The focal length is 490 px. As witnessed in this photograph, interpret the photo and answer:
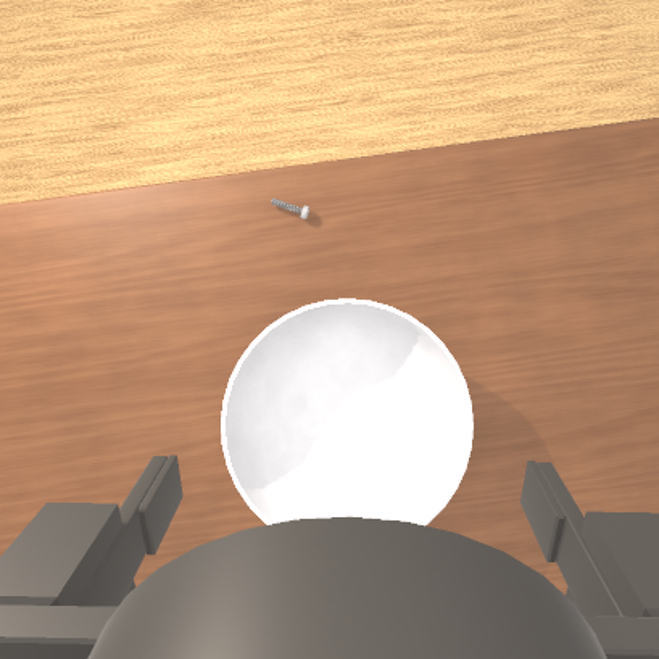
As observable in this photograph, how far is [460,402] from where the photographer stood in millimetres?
327

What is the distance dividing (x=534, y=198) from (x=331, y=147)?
104.1 cm

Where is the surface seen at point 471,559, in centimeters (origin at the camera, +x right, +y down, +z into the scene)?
(1.6, 2.6, 5.4)

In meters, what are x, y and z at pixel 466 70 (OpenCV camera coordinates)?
(0.376, -0.704, 1.323)

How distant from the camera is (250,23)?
4.444 feet

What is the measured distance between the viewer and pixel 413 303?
14.50 inches

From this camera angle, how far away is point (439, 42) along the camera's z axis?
1331 millimetres

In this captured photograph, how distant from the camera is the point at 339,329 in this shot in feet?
1.155

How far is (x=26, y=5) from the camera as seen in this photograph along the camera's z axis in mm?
1382

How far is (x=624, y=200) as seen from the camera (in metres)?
0.367

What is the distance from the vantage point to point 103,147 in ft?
4.421

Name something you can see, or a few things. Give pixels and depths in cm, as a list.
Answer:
- bolt (292, 208): 37.0 cm
- bowl (347, 416): 36.1 cm

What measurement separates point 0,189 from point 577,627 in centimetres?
163.0
